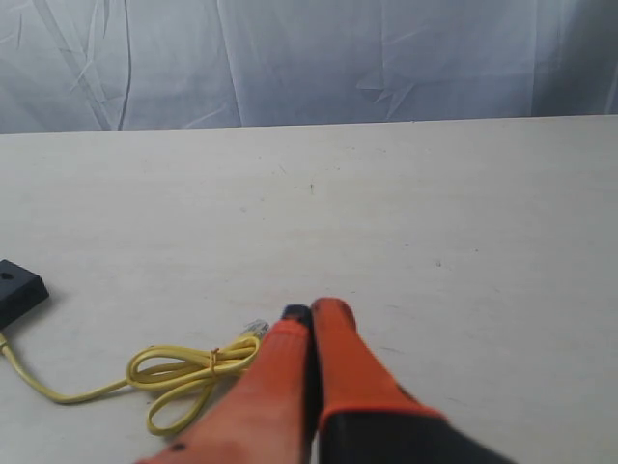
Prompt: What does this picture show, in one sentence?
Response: It shows a gripper over a mostly empty light-coloured table with a coiled yellow cable and a black object to the left.

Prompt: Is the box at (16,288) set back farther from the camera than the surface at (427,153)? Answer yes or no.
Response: no

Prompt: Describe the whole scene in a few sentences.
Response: A pale tabletop fills most of the view, with a bundled yellow cable and a small black box-shaped object on its left side. The red and black fingers of a gripper reach in from the bottom. Behind the table hangs a wrinkled, light grey-blue sheet.

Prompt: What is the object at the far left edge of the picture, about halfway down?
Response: It is a small black box-shaped object, only partly in view.

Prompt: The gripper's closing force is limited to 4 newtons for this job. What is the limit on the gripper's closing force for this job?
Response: The closing force is limited to 4 newtons.

